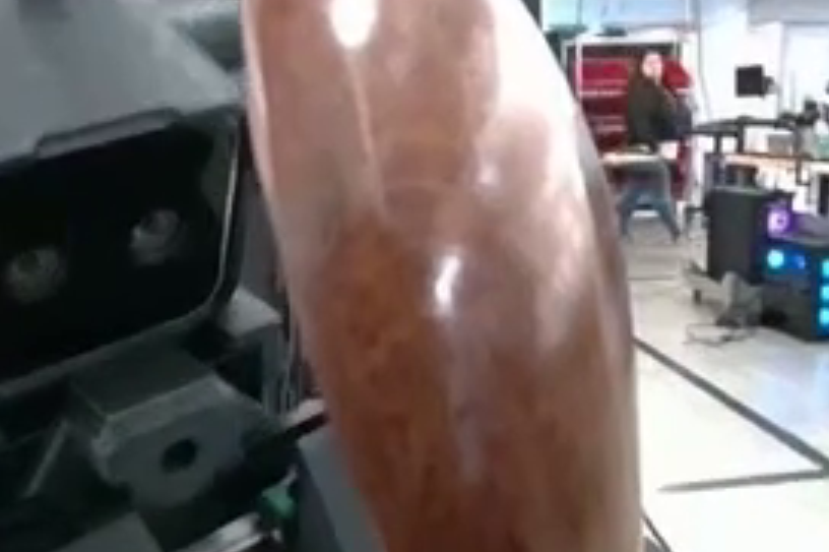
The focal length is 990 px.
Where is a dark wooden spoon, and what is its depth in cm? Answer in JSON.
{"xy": [440, 202], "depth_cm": 6.1}
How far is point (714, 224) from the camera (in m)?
5.295
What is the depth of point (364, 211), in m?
0.060
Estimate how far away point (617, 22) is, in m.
4.875
